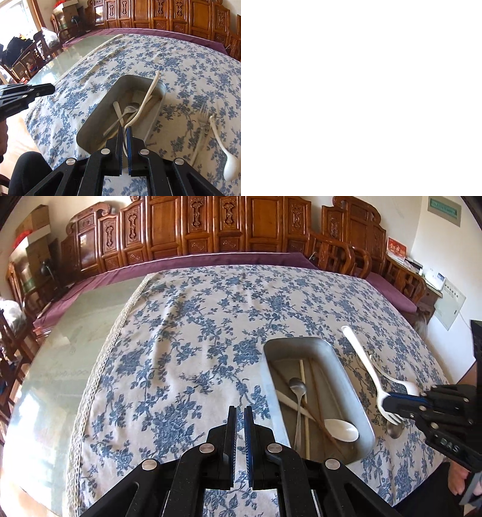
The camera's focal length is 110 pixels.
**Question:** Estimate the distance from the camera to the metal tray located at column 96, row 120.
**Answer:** 23.8 cm

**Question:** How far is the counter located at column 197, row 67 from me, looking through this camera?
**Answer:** 34.3 cm

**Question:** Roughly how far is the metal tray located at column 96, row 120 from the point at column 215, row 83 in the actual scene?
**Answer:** 38.7 cm

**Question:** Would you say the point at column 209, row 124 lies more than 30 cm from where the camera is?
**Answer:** no

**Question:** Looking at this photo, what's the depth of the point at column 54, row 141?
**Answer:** 25.2 cm

